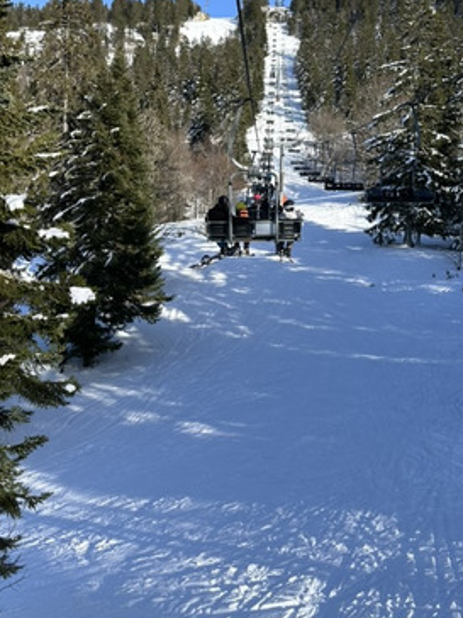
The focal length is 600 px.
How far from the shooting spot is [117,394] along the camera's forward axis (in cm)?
2365

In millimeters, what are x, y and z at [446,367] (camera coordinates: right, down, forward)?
(8622, 2330, 24697)

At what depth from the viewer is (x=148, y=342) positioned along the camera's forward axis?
28653 mm

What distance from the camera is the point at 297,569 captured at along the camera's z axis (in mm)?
10660

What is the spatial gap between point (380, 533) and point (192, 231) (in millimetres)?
41448

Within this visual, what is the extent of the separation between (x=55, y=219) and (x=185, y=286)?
11950mm

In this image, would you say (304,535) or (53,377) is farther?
(53,377)

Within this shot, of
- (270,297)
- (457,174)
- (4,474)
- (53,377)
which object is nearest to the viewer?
(4,474)

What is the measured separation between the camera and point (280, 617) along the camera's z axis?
9130mm

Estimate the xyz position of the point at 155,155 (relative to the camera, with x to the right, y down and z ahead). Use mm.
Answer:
(-6308, -12621, 48696)

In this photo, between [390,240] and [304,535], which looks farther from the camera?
[390,240]

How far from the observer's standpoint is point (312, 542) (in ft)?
38.3

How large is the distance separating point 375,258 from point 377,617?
33.8 metres

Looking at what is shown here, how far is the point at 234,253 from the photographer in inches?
902

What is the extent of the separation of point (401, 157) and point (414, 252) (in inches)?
257

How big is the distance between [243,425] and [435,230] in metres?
26.3

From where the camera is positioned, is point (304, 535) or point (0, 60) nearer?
point (0, 60)

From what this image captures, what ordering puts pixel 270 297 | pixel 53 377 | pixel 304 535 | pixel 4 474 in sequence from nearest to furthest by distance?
pixel 4 474 → pixel 304 535 → pixel 53 377 → pixel 270 297

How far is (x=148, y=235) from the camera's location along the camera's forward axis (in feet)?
84.2

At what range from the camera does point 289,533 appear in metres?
12.3

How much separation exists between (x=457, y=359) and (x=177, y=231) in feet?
98.4

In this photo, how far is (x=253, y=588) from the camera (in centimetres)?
1023

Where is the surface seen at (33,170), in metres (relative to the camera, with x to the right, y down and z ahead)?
(-2.67, -1.86, 7.90)
